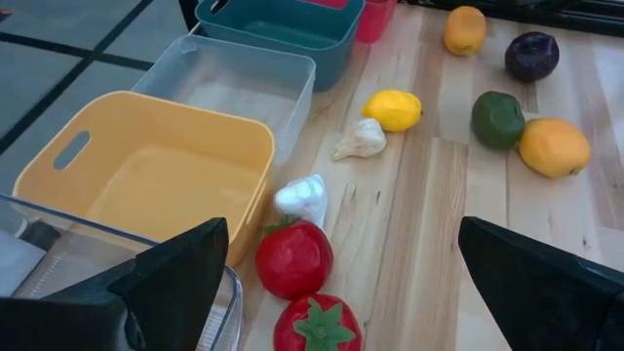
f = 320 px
If the lemon located at [393, 106] got shoved toward the red tomato located at [295, 253], would it move to the right from the camera's view?
no
When passing the red tomato located at [295, 253] over to the lemon located at [393, 106], does the object travel rightward in the photo?
yes
If they were exactly equal in size, which would fill more of the frame: the red tomato located at [295, 253] or the lemon located at [393, 106]?
the red tomato
If the gripper ignored the item closer to the image's top edge, which of the red tomato located at [295, 253] or the lemon located at [393, 106] would it pick?
the red tomato
In a depth visualization where nearer surfaces are drawn brighter, which would appear brighter, the red tomato located at [295, 253] or the lemon located at [393, 106]?
the red tomato
